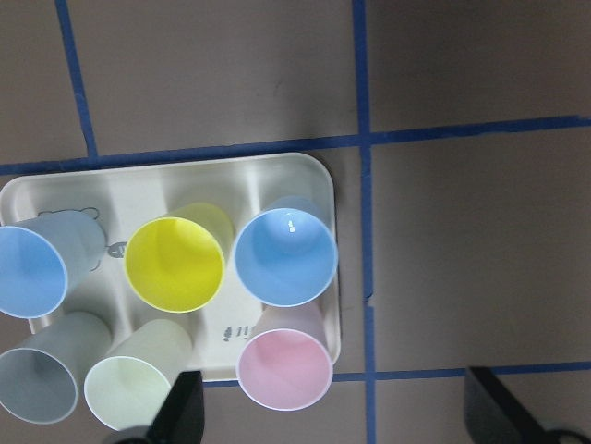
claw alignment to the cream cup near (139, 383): Left by 0.150 m, down by 0.103 m
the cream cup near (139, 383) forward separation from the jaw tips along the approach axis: 0.196 m
